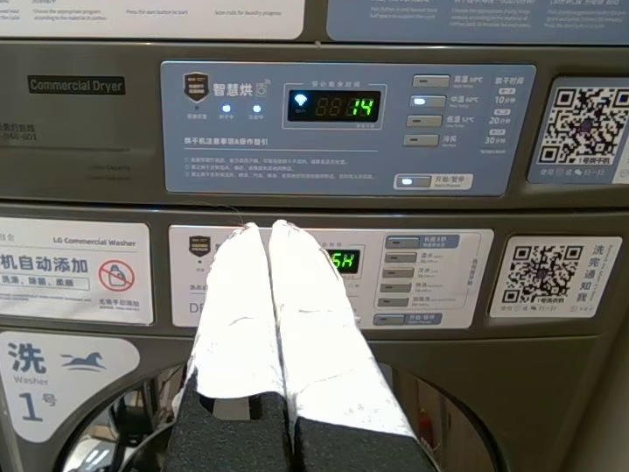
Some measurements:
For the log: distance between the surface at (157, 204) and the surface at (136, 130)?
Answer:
6.6 cm
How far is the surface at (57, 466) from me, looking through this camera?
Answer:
58.4 cm
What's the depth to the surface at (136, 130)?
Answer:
42.9 cm
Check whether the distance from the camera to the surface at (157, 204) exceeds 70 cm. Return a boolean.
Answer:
False
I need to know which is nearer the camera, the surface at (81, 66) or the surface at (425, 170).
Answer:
The surface at (81, 66)
